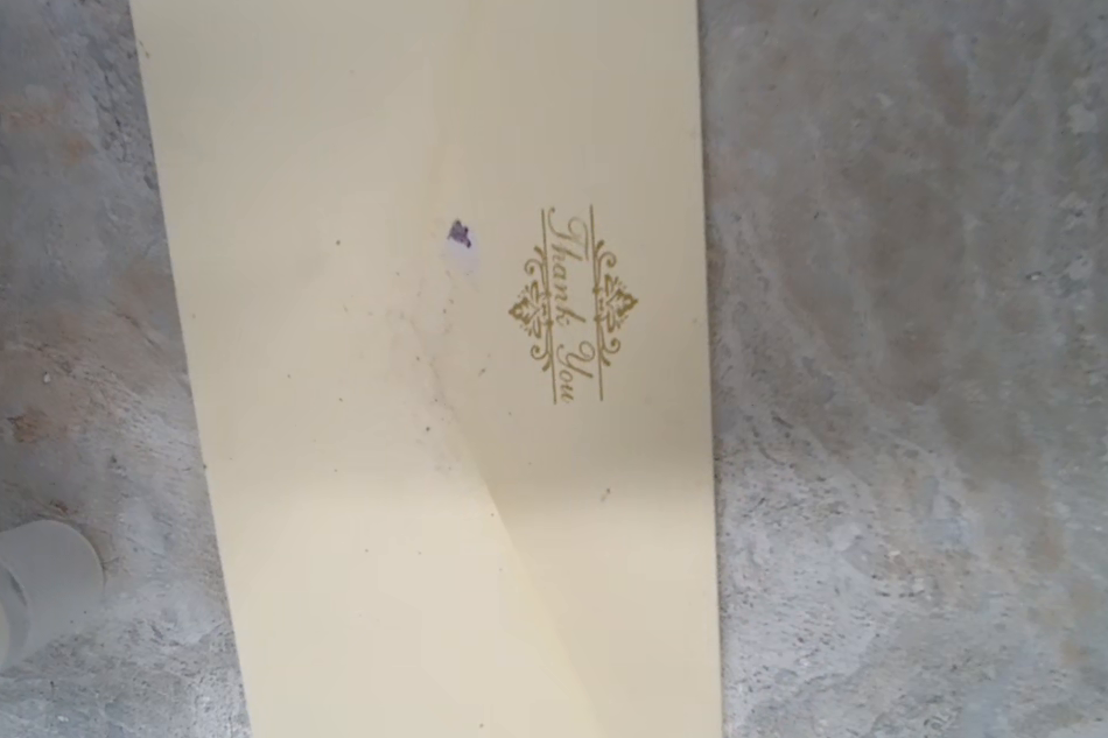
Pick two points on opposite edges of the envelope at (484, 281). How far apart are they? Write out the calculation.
Actual size ≈ 11.1 cm
Edges: (177, 293), (704, 274)
Size in the image = √((704 - 177)² + (293 - 274)²) = 527 px
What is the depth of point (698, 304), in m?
0.157
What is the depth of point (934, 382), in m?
0.158
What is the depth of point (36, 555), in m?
0.175
